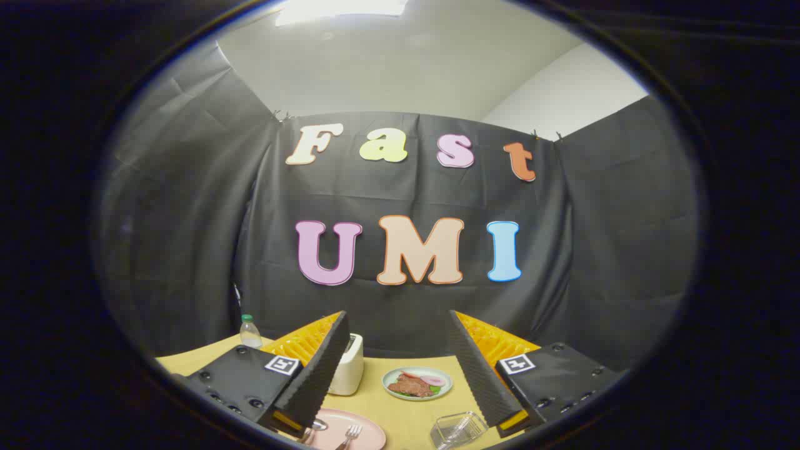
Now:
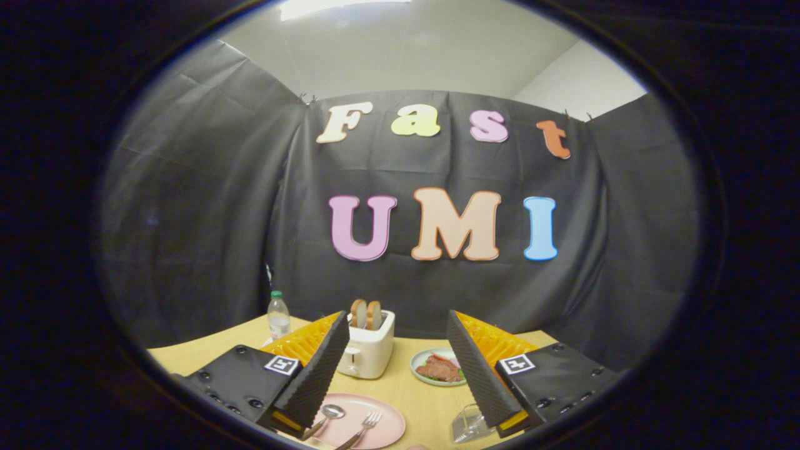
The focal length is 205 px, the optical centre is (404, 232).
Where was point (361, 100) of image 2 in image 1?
[332, 121]
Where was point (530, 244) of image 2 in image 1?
[494, 266]
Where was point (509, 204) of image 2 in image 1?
[472, 229]
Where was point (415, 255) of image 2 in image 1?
[380, 280]
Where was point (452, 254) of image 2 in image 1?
[417, 278]
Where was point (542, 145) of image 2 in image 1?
[508, 169]
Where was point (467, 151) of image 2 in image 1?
[433, 177]
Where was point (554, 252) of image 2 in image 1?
[517, 273]
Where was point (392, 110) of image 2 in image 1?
[362, 133]
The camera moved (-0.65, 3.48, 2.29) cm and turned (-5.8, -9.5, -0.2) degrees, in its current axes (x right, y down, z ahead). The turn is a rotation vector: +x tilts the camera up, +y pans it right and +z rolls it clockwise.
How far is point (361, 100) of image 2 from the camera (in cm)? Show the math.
In image 1: (332, 121)
Lens distortion: too large to triangulate
Depth by eye ≈ 96.7 cm
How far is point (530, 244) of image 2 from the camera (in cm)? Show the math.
In image 1: (494, 266)
Lens distortion: too large to triangulate
Depth by eye ≈ 74.2 cm
